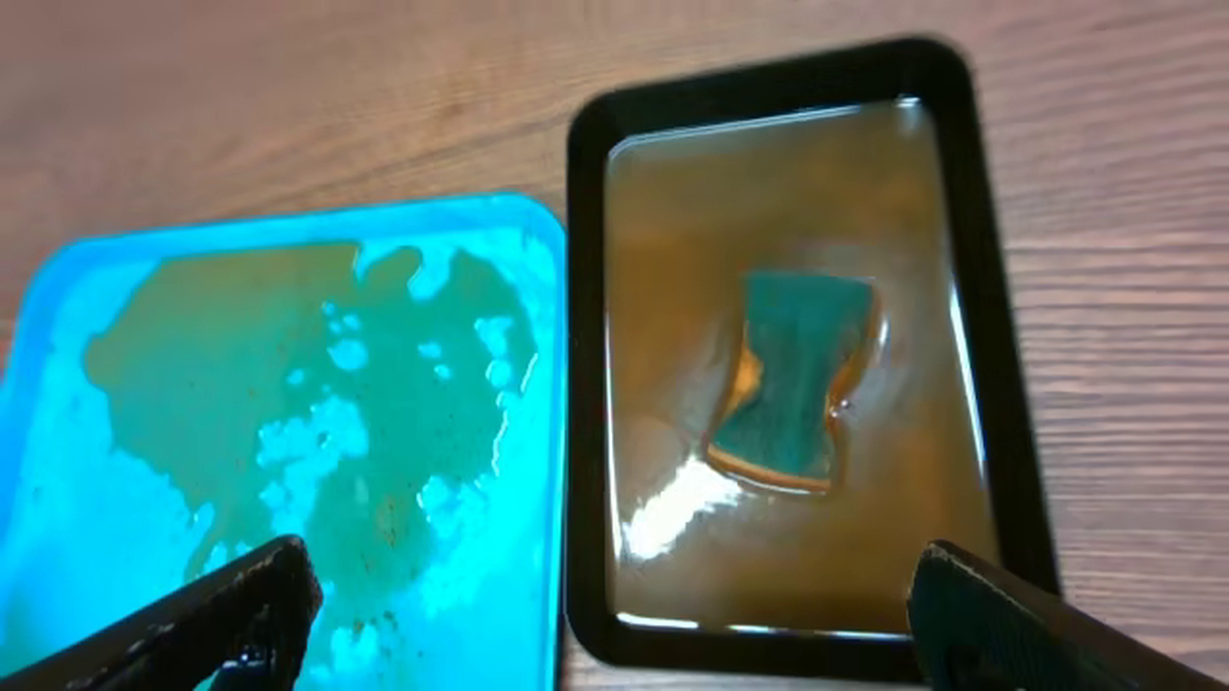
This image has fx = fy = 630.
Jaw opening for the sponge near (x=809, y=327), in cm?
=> The estimated width of the sponge near (x=809, y=327) is 5.4 centimeters.
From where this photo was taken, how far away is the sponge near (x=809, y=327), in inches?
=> In camera coordinates, the sponge near (x=809, y=327) has a depth of 10.7 inches.
